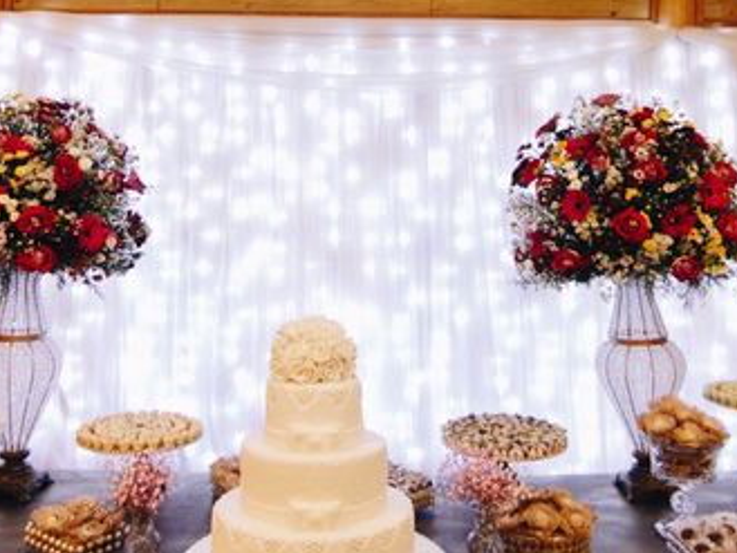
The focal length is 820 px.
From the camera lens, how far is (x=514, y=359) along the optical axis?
12.6 ft

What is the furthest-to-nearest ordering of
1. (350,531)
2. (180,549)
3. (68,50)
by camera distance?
(68,50), (180,549), (350,531)

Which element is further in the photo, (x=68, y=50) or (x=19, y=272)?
(x=68, y=50)

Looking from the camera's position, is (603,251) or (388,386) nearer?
(603,251)

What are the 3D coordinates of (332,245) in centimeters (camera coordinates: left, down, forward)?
(17, -15, 379)

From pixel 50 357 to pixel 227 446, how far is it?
1.30 metres

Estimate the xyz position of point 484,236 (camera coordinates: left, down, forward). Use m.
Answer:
(-0.53, -0.19, 3.80)

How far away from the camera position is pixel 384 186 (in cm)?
380

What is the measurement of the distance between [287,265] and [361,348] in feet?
1.67

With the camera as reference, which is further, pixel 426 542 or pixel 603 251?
pixel 603 251

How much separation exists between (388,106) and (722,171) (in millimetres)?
1629

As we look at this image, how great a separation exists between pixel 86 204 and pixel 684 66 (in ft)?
9.21

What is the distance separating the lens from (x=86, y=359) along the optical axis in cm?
372

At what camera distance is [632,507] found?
263cm

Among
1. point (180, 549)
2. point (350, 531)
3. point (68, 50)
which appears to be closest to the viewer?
point (350, 531)

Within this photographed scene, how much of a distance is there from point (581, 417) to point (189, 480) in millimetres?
1873

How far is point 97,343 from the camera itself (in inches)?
147

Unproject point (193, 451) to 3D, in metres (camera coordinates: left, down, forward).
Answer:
(0.79, 0.77, 3.76)

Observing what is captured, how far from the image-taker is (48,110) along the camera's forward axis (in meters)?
2.63

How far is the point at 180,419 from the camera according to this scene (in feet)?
8.55

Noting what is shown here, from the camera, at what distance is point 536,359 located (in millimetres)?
3845

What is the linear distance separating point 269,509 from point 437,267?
2.08 meters

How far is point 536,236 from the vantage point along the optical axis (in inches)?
106
